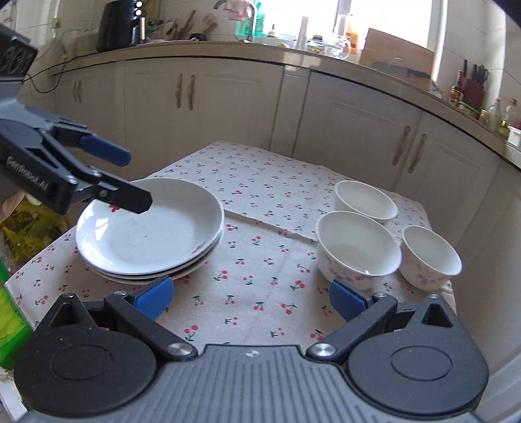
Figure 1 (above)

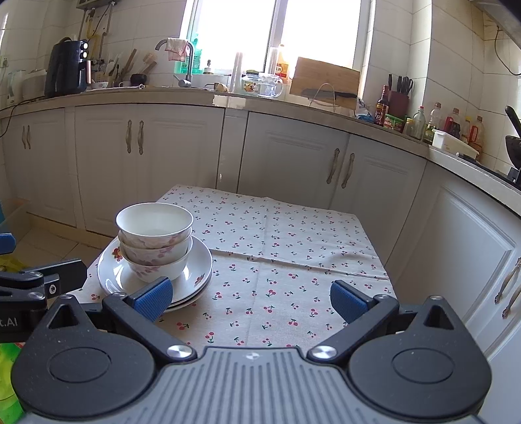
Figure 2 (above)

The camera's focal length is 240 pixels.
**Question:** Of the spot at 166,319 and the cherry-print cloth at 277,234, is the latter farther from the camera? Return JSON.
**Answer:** {"result": true}

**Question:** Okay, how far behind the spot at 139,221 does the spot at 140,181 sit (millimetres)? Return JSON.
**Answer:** {"result_mm": 652}

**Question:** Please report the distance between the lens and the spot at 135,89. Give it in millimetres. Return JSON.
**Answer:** {"result_mm": 774}

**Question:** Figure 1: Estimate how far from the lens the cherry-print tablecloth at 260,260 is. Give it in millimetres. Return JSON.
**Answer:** {"result_mm": 294}

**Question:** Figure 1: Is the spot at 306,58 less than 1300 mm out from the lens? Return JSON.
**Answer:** {"result": true}

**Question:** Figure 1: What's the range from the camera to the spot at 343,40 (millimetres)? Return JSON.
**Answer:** {"result_mm": 591}

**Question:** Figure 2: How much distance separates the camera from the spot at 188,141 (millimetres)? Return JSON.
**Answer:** {"result_mm": 905}

